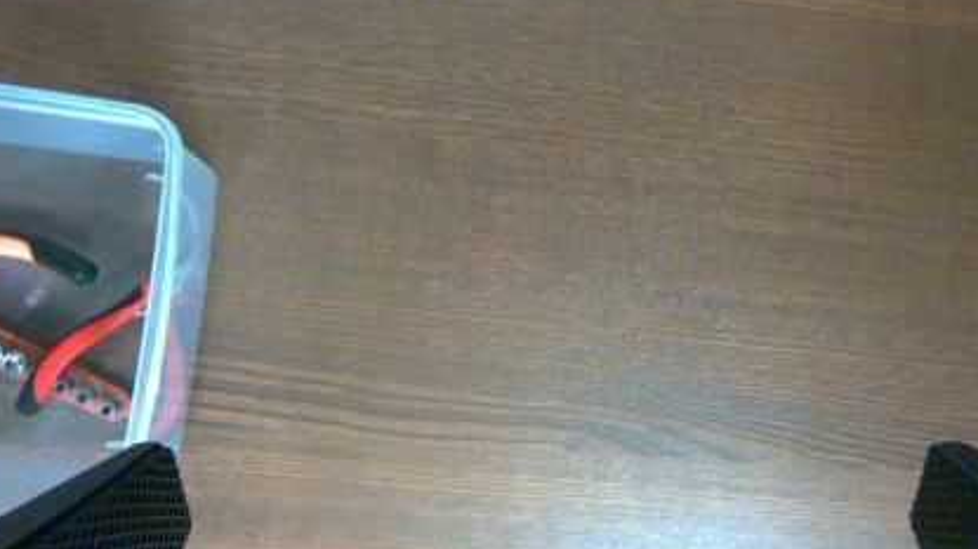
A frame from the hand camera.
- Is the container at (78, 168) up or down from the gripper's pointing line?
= down
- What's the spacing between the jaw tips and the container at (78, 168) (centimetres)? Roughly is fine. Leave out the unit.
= 41
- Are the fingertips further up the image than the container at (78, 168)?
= no
